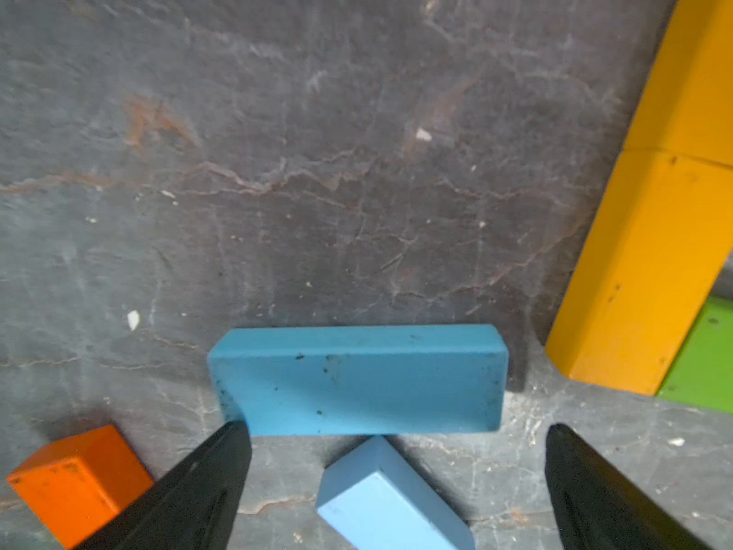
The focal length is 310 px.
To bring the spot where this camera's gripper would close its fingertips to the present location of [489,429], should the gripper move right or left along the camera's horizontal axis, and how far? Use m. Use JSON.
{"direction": "right", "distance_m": 0.029}

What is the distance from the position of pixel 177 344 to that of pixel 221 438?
36mm

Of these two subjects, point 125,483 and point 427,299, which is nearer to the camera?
point 427,299

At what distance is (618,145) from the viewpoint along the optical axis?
7.8 centimetres

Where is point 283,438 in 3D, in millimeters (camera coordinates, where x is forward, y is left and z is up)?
(118, 30, -57)

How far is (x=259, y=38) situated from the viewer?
7.9 centimetres

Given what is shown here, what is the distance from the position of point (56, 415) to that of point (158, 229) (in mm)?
82

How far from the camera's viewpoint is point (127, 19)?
0.08 metres

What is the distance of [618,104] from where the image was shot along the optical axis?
7.5cm

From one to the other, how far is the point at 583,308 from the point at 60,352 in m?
0.17

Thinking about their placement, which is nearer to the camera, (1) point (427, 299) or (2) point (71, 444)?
(1) point (427, 299)

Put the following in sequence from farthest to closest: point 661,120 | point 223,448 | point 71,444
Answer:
1. point 71,444
2. point 223,448
3. point 661,120

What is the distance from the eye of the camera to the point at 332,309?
0.330 feet

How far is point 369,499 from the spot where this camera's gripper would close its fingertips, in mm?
25

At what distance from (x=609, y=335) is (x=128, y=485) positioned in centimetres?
16.7

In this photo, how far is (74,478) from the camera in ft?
0.36

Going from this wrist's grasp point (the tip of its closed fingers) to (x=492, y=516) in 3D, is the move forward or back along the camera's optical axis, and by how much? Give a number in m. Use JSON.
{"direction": "forward", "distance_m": 0.027}

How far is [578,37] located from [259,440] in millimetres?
154

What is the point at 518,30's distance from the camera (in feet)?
0.24

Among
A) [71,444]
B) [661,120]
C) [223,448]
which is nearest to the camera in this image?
[661,120]

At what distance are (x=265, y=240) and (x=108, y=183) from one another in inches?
1.80

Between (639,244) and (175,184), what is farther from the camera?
(175,184)

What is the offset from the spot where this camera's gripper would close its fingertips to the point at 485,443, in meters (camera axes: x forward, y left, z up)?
(0.016, -0.036, -0.011)

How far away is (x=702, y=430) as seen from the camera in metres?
0.10

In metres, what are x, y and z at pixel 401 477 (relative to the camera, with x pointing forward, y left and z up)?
(0.109, -0.013, -0.067)

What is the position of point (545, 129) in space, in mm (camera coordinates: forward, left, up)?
(78, -49, 37)

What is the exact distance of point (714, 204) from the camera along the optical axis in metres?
0.07
